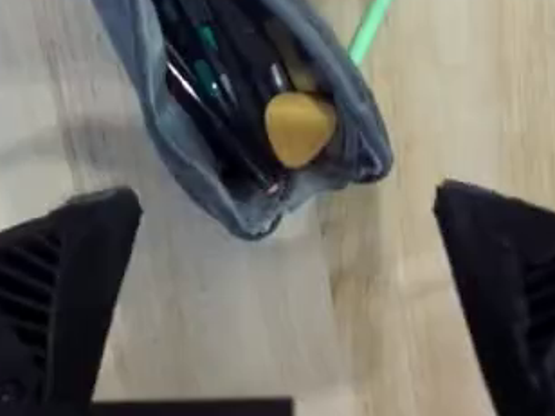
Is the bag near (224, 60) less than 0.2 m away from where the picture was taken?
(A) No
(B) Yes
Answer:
(A)
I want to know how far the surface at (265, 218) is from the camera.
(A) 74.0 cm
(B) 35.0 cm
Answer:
(B)
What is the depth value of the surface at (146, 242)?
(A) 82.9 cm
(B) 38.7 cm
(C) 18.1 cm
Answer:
(B)
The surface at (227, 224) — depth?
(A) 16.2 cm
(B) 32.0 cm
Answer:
(B)
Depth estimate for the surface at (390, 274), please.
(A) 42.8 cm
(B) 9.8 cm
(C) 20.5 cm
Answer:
(A)
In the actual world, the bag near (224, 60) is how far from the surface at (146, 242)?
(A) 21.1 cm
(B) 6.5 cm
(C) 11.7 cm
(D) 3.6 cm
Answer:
(C)
